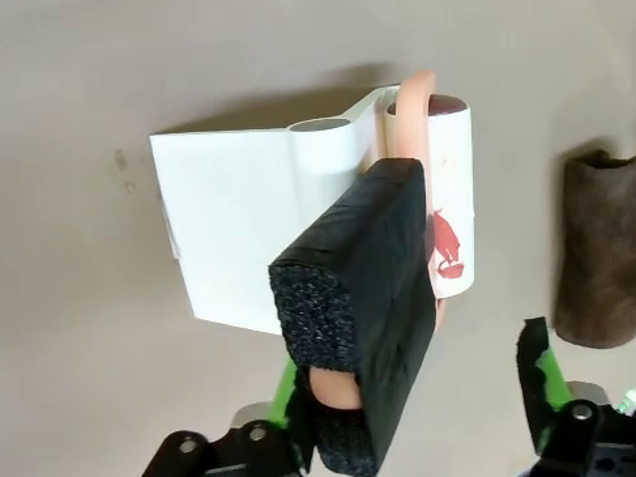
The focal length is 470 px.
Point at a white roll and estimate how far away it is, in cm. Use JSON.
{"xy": [451, 148], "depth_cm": 22.5}
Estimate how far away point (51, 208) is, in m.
0.198
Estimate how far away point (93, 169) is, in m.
0.204
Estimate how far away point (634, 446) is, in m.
0.085
